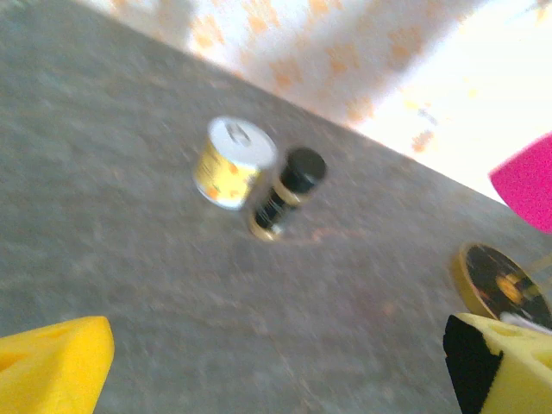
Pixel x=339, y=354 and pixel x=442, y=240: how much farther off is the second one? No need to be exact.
approximately 8 inches
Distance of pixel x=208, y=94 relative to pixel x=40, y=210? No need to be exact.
approximately 11 inches
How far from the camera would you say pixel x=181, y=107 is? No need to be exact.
approximately 18 inches
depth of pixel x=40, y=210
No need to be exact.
approximately 11 inches
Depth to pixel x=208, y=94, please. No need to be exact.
approximately 19 inches
